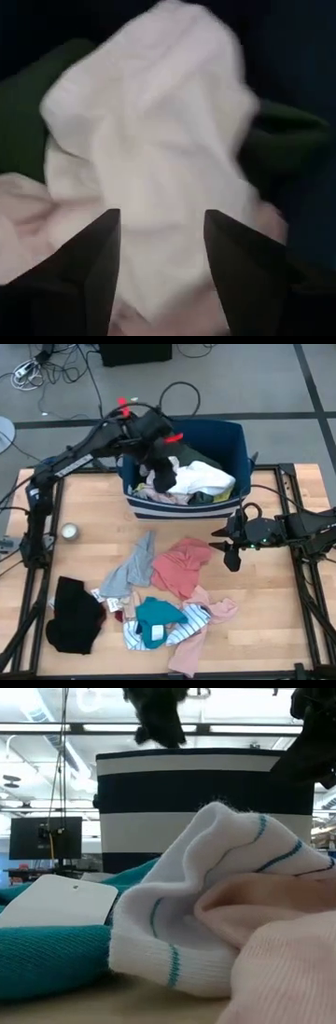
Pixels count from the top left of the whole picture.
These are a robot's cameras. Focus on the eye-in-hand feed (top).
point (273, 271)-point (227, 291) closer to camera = Point (273, 271)
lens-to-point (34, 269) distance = 6 cm
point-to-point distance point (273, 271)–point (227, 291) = 3 cm
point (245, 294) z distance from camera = 8 cm
